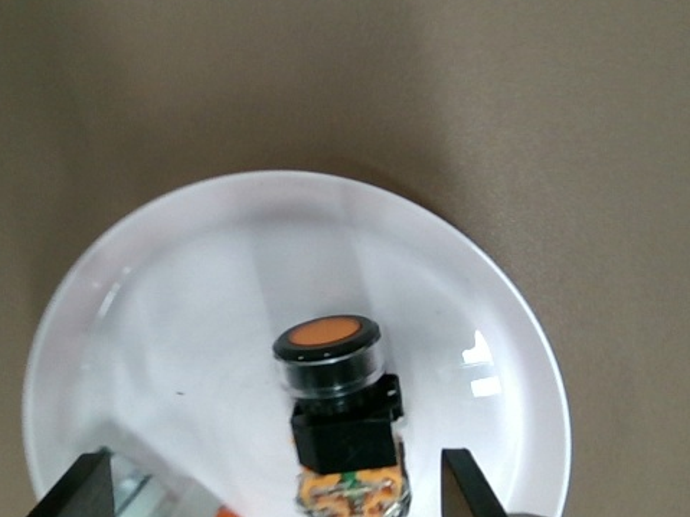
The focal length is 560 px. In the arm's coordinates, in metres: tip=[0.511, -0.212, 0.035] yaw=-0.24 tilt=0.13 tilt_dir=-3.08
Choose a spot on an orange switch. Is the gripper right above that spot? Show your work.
Orange switch: pixel (339, 421)
Where the gripper would land: (284, 436)
Offset right in the picture ≈ 0.018 m
Offset up in the picture ≈ 0.008 m
Picture right, in the arm's axes = (cos(yaw), sin(yaw)) = (cos(-0.24), sin(-0.24)) = (0.971, -0.238)
Picture up, in the arm's axes = (-sin(yaw), cos(yaw)) = (0.238, 0.971)
Move = offset right * picture right + offset up * picture up = 0.018 * (0.971, -0.238) + 0.008 * (0.238, 0.971) = (0.019, 0.003) m
Goal = tip + move = (0.511, -0.212) + (0.019, 0.003) = (0.530, -0.209) m
Distance to move = sqrt(0.019^2 + 0.003^2) = 0.019 m
Lined up (within 0.02 m)? 0.019 < 0.02, so yes
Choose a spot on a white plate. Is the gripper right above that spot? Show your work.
White plate: pixel (209, 284)
Where the gripper would land: (284, 436)
Offset right in the picture ≈ -0.030 m
Offset up in the picture ≈ 0.045 m
Picture right, in the arm's axes = (cos(yaw), sin(yaw)) = (cos(-0.24), sin(-0.24)) = (0.971, -0.238)
Picture up, in the arm's axes = (-sin(yaw), cos(yaw)) = (0.238, 0.971)
Move = offset right * picture right + offset up * picture up = -0.030 * (0.971, -0.238) + 0.045 * (0.238, 0.971) = (-0.018, 0.051) m
Goal = tip + move = (0.511, -0.212) + (-0.018, 0.051) = (0.493, -0.161) m
Distance to move = sqrt((-0.018)^2 + 0.051^2) = 0.054 m
Lined up (within 0.02 m)? 0.054 >= 0.02, so no
